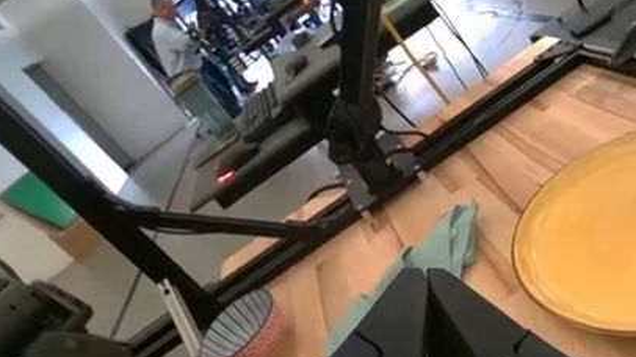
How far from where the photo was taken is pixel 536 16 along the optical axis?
3089 millimetres

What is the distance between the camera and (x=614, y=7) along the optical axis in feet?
4.04

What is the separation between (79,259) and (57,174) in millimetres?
4515

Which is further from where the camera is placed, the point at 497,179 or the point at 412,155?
the point at 412,155

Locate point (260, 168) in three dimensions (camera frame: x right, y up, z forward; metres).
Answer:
(-0.127, 0.022, 1.196)

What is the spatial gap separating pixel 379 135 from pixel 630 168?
420 mm

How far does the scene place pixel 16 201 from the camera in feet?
15.16

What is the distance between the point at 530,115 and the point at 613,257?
1.166 feet

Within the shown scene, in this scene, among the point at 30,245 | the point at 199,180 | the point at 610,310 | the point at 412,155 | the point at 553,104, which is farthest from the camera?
the point at 30,245

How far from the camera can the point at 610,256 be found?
43.4cm

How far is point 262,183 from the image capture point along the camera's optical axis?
1217 mm

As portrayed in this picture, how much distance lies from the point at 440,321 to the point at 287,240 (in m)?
0.76

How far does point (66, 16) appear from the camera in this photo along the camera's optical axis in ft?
18.16

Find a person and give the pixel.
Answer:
(173, 22)

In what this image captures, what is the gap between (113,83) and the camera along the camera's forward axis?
225.96 inches

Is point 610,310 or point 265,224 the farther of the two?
point 265,224

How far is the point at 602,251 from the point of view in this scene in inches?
17.45

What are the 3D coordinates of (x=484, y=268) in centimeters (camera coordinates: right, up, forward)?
(18.4, -9.9, 53.7)
